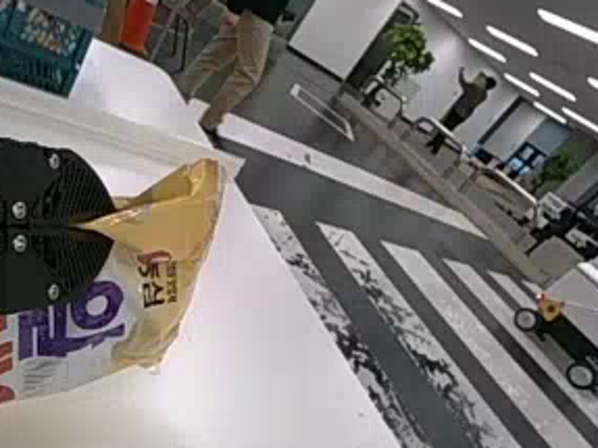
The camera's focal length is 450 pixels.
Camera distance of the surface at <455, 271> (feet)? 13.5 feet
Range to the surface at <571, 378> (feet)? 11.9 feet
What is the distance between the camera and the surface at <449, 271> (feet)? 13.1 feet
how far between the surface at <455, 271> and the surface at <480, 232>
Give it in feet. 8.5 feet
